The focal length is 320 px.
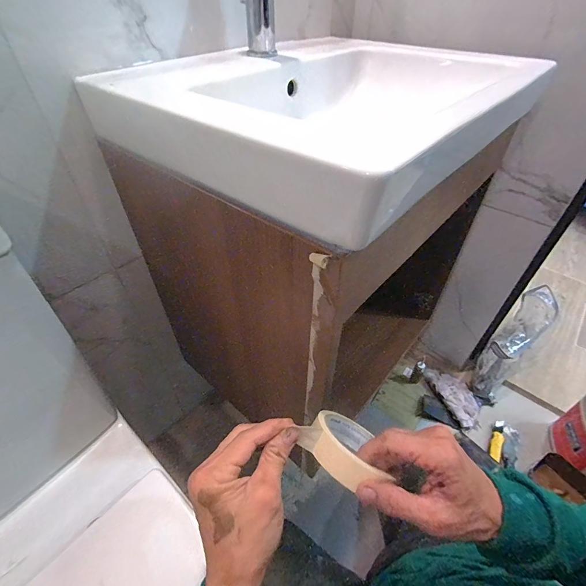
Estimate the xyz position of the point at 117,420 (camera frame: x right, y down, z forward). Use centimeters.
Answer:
(-29.8, 21.7, 55.3)

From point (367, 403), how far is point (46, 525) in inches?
32.05

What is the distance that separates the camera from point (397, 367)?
1.08 m

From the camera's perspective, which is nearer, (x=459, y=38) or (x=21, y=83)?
(x=21, y=83)

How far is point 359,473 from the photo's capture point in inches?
10.95

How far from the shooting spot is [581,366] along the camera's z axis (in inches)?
43.63

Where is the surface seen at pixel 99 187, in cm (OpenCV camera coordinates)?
(-30.2, -16.4, 50.7)

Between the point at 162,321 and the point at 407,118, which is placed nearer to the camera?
the point at 407,118

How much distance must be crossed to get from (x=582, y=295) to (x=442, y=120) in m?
1.20

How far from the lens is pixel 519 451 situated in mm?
897

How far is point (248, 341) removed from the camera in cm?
81.7

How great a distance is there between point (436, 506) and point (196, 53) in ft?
2.19

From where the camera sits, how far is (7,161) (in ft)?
1.34

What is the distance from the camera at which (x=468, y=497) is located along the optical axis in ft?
0.83

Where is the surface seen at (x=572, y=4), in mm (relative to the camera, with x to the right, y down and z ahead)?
(466, -480, 541)

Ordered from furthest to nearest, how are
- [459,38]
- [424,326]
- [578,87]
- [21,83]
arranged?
[424,326]
[459,38]
[578,87]
[21,83]

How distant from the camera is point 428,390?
1.02 metres

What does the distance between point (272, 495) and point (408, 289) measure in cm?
75.2

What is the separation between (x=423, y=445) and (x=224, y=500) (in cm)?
16.5

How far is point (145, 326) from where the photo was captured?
0.71m

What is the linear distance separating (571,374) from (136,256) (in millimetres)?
1353

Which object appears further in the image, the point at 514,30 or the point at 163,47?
the point at 514,30

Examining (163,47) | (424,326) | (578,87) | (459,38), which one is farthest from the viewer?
(424,326)
